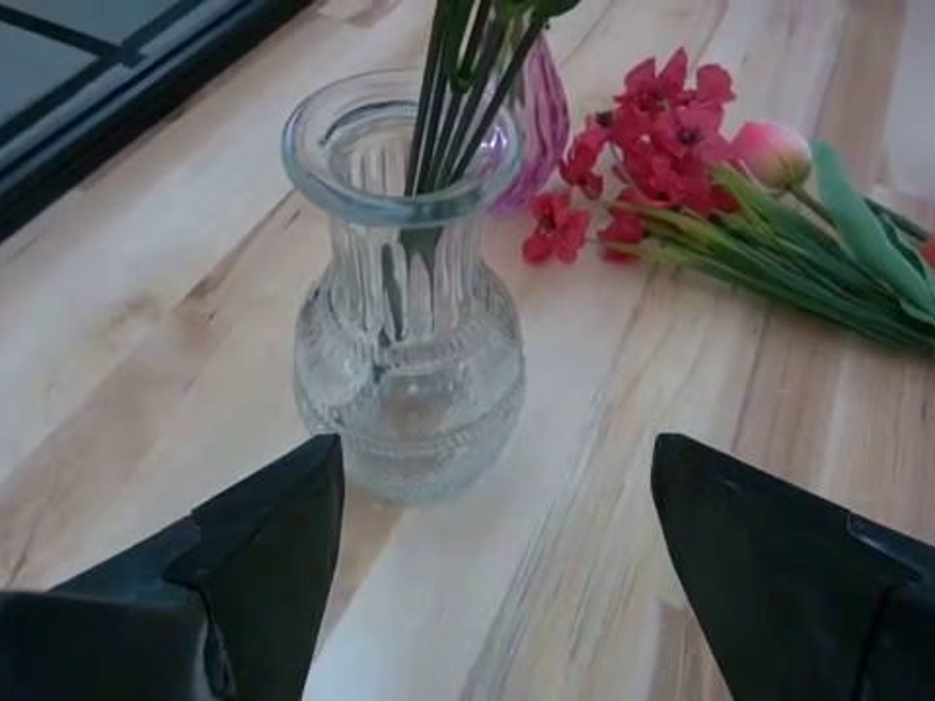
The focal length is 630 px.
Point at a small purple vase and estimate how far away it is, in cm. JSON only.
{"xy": [536, 104], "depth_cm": 27.4}
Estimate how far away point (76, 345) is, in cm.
26.4
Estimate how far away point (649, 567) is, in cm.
21.8
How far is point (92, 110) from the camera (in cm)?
32.8
